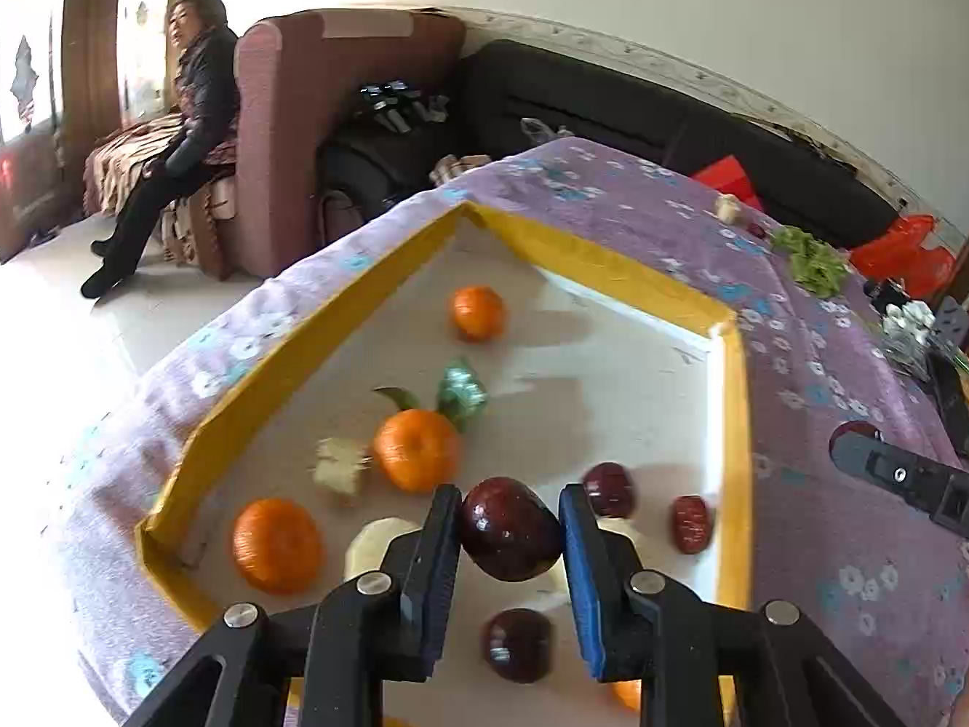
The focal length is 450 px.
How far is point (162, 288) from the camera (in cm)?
126.1
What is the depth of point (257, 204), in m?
1.141
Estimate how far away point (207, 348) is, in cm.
21.7
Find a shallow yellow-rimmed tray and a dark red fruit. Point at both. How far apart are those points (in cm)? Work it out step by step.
Shallow yellow-rimmed tray: at (616, 362), depth ≈ 29.1 cm
Dark red fruit: at (507, 529), depth ≈ 10.0 cm
Offset in the image plane ≈ 8.5 cm
Depth offset = 29.1 − 10.0 = 19.1 cm
Total distance = √(offset in the image plane² + depth offset²) = √(8.5² + 19.1²) = 20.9 cm
